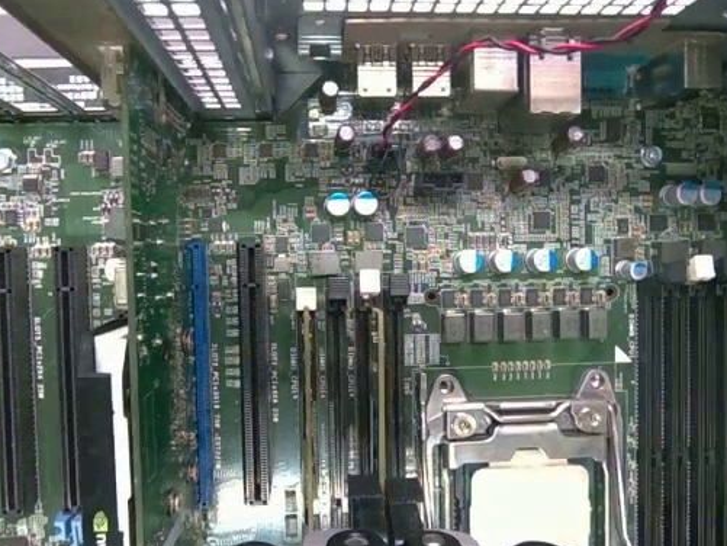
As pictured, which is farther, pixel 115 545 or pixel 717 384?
pixel 717 384

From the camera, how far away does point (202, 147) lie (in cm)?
19.9

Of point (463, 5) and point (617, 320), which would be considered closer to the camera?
point (463, 5)

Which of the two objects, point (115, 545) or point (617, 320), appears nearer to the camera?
point (115, 545)

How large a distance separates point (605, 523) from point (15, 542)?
0.21m

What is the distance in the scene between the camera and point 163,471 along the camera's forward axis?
14.8 cm

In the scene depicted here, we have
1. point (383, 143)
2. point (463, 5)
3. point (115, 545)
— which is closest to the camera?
point (115, 545)

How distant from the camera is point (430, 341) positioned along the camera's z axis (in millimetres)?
207

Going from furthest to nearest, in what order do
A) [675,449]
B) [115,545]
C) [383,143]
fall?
[675,449]
[383,143]
[115,545]

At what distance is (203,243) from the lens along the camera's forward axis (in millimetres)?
196

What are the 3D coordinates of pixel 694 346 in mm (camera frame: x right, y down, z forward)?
(123, 27, 215)

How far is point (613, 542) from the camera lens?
8.28 inches

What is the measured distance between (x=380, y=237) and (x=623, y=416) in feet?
0.37

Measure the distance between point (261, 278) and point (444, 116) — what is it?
86 millimetres

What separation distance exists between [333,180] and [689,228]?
5.23 inches

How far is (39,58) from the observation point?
0.14 meters

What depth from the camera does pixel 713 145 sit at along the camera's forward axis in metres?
0.22

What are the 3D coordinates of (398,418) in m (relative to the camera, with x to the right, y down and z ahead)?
(0.012, 0.052, 0.204)

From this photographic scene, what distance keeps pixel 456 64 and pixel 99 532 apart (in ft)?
0.56

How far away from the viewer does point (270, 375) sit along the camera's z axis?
20.1 centimetres

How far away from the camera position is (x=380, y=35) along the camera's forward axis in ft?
0.58

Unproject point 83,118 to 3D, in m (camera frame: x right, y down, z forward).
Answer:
(-0.096, -0.053, 0.193)

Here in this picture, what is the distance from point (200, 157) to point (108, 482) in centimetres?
11.3
